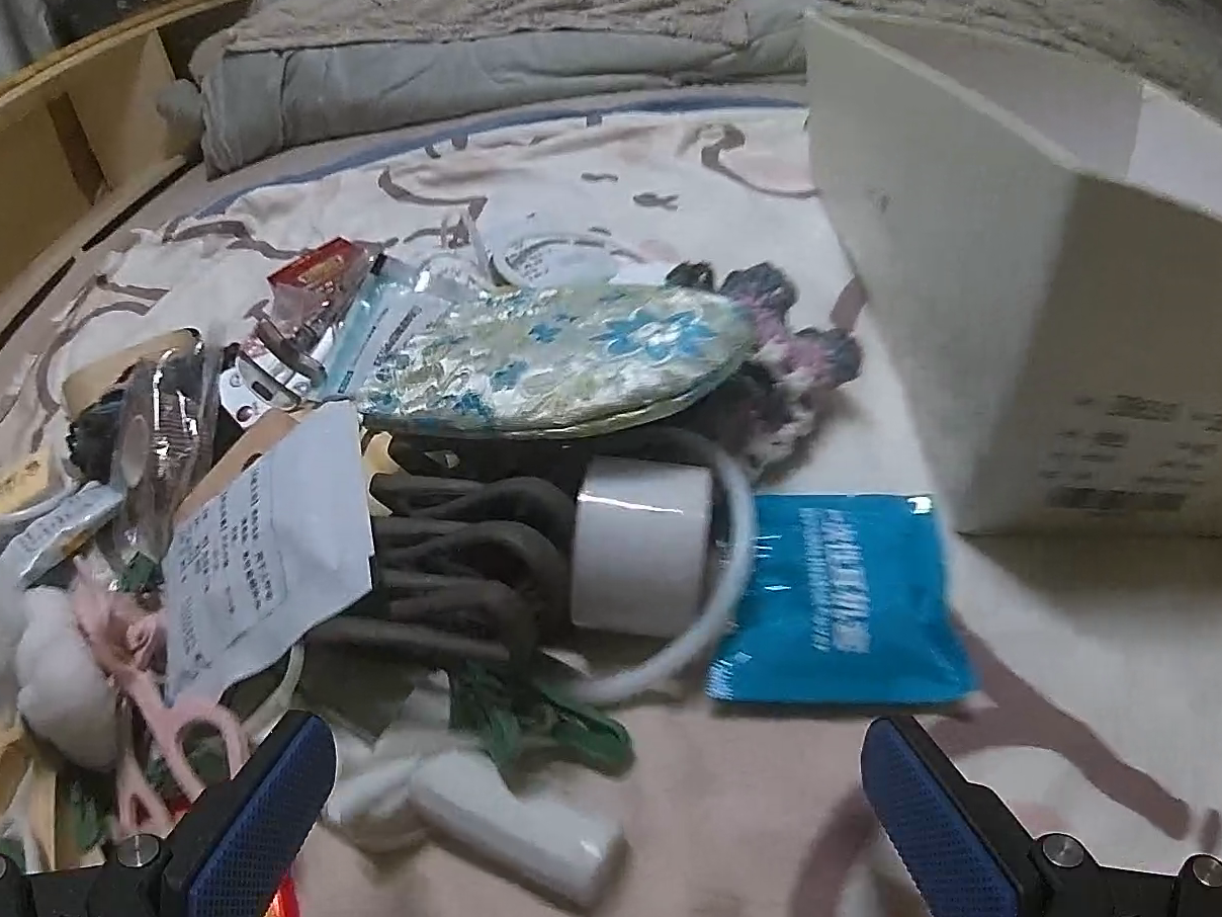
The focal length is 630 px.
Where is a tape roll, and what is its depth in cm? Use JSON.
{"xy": [643, 514], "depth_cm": 14.0}
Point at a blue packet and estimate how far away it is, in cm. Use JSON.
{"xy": [840, 615], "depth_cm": 14.6}
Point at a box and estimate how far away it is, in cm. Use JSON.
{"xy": [1009, 167], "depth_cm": 9.7}
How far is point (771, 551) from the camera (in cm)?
16.1
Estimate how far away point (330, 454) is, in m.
0.138
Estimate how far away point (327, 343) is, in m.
0.222
